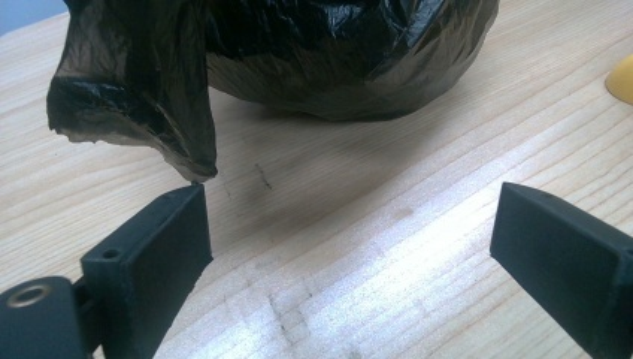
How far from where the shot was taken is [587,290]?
6.6 cm

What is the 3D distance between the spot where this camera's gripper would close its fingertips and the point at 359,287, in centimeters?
5.3

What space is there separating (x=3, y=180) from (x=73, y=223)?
0.244ft

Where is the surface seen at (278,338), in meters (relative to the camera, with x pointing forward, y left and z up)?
(0.138, 0.016, -0.068)

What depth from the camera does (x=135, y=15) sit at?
0.239 ft

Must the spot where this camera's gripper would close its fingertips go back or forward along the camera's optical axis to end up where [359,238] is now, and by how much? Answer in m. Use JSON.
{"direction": "forward", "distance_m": 0.045}

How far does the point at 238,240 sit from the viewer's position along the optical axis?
0.541 feet

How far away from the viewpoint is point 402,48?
0.108m

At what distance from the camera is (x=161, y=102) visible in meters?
0.085

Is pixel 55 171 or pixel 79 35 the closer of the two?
pixel 79 35

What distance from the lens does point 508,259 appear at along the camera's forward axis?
0.296ft

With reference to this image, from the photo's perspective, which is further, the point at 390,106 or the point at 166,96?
the point at 390,106

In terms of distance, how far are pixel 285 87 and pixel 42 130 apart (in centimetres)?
21.1

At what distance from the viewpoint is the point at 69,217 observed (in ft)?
0.599

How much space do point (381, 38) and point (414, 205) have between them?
0.090 metres

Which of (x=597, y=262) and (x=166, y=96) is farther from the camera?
(x=166, y=96)

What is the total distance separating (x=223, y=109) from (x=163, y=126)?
14.5 cm

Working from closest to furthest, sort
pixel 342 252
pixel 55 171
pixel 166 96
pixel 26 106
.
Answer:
pixel 166 96
pixel 342 252
pixel 55 171
pixel 26 106

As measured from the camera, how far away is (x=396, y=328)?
0.135 m

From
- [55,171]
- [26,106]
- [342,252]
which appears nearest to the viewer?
[342,252]

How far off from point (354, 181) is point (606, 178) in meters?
0.125

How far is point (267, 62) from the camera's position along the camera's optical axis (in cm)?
11.9

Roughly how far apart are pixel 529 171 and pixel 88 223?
0.239m

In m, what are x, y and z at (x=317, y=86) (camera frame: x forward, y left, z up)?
(0.122, 0.000, 0.035)

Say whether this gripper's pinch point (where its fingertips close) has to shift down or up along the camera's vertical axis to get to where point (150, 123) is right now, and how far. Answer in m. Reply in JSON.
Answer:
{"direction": "up", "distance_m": 0.022}

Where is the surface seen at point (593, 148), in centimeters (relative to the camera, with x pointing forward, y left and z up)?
(16.9, -14.6, 1.6)

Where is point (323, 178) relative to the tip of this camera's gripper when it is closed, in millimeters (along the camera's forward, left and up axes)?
(65, 6, 8)
